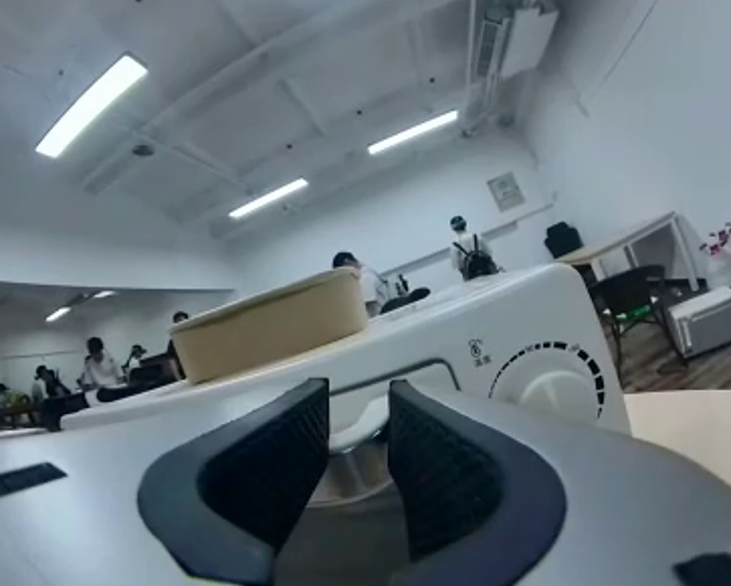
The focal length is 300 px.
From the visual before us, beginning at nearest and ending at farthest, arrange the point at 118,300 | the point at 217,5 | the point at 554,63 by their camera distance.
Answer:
the point at 217,5, the point at 554,63, the point at 118,300

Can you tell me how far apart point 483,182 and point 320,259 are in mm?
2768

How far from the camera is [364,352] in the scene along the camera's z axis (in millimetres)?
144

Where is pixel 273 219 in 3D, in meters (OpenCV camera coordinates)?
(-1.533, -1.192, 4.844)

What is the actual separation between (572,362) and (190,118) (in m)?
3.53

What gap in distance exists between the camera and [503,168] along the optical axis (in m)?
4.13

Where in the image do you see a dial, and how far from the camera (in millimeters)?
(546, 384), 113 millimeters

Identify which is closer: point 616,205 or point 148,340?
point 616,205

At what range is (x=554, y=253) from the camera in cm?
394.9

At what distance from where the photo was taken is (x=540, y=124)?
11.265ft

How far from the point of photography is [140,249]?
346.2 centimetres

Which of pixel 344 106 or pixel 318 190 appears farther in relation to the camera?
pixel 318 190

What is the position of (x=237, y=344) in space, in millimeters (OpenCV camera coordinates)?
(-88, 38, 206)

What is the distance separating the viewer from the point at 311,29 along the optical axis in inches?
76.95

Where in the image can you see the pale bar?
(338,457)

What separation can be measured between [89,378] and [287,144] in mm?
4000

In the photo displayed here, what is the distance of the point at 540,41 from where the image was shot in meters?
2.18

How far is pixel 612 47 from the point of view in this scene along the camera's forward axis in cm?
164.1

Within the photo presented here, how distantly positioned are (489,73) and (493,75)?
2.94 inches
